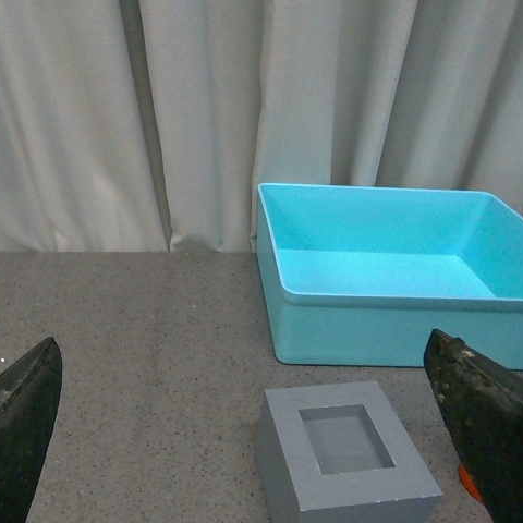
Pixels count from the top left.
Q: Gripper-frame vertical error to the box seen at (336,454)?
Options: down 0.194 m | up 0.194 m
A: down 0.194 m
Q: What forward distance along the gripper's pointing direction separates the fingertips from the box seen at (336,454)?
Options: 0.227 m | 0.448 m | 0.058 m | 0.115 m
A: 0.115 m
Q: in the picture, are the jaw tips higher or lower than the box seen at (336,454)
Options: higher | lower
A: higher
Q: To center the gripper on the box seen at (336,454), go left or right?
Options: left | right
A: right
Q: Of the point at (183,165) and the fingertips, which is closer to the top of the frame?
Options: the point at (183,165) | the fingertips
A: the point at (183,165)
